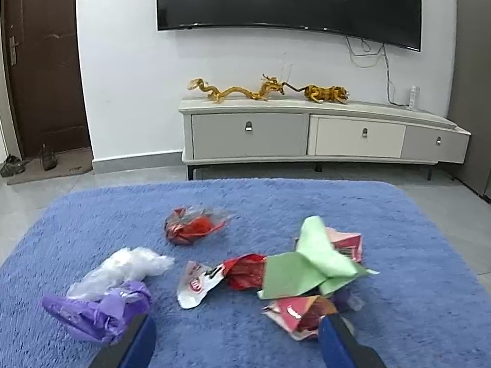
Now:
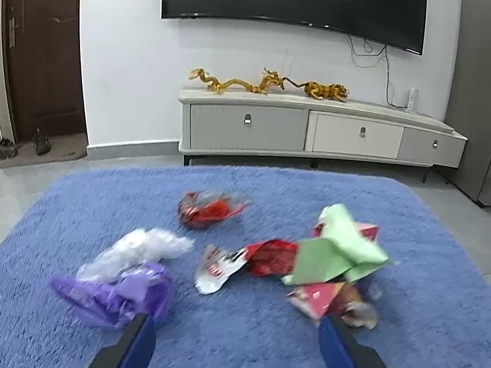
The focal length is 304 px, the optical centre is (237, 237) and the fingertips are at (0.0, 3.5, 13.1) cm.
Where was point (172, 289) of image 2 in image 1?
[154, 305]
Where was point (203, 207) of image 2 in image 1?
[186, 223]
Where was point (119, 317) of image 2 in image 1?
[105, 332]
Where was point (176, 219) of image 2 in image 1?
[163, 236]
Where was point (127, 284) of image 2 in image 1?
[107, 302]
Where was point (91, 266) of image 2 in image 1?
[80, 285]
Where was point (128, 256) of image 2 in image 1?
[115, 274]
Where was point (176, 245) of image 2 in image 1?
[157, 263]
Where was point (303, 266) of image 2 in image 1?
[272, 282]
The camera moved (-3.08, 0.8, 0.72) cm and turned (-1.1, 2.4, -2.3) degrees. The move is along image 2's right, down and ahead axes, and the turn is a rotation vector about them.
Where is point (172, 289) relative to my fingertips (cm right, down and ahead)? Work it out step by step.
In image 1: (154, 305)
Lens distortion: small
Without the rotation = (154, 305) rotated by (1.1, -2.4, 2.3) degrees = (138, 296)
Disparity in x = 138 - 172 = -34 px
Pixels from centre = 138 - 237 = -99 px
Depth = (focal length * move right - pixels from centre * move ahead) / disparity = (304 * (-3.08) - (-99) * 0.72) / (-34) = (-936.32 - (-71.28)) / (-34) = -865.04 / (-34) = 25.4 cm
Right of the camera: about -5.6 cm
Down from the camera: about 4.5 cm
Offset = (right, down, depth) - fingertips = (-5.6, 4.5, 25.4) - (0.0, 3.5, 13.1) = (-5.6, 1.0, 12.3) cm
Would the fingertips close on that exact spot? no
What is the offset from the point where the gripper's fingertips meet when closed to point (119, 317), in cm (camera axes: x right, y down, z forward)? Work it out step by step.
In image 1: (105, 332)
Lens distortion: too large to triangulate
Depth: about 20.9 cm
Right of the camera: about -8.8 cm
Down from the camera: about 6.0 cm
Offset = (right, down, depth) - fingertips = (-8.8, 6.0, 20.9) - (0.0, 3.5, 13.1) = (-8.8, 2.5, 7.8) cm
Would the fingertips close on that exact spot? no
